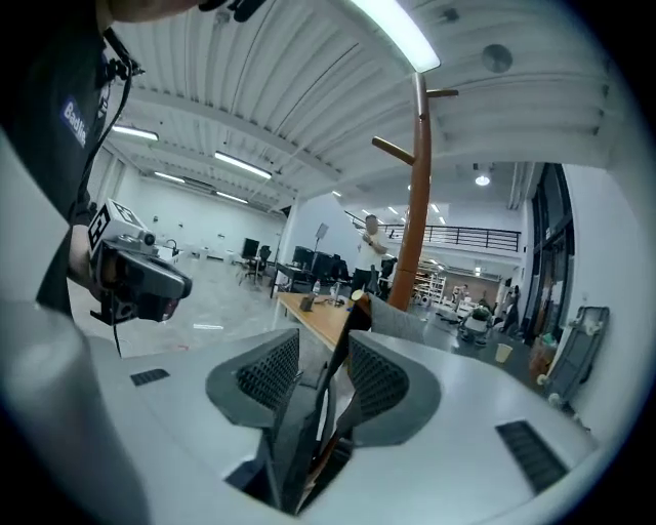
<question>Do you think the spot at (x=318, y=120) or the spot at (x=237, y=299) is closer to the camera?</question>
<answer>The spot at (x=318, y=120)</answer>
<question>Do you think the spot at (x=396, y=124) or the spot at (x=265, y=129) is closer to the camera?</question>
<answer>The spot at (x=396, y=124)</answer>
<question>Do you think the spot at (x=302, y=185) or the spot at (x=418, y=153) is closer to the camera?</question>
<answer>The spot at (x=418, y=153)</answer>
<question>Depth reading at the spot at (x=415, y=165)? Round it.</question>
<answer>0.2 meters</answer>
<question>Q: distance between the spot at (x=415, y=165) and the spot at (x=302, y=185)? Round it.</question>
<answer>3.9 meters</answer>
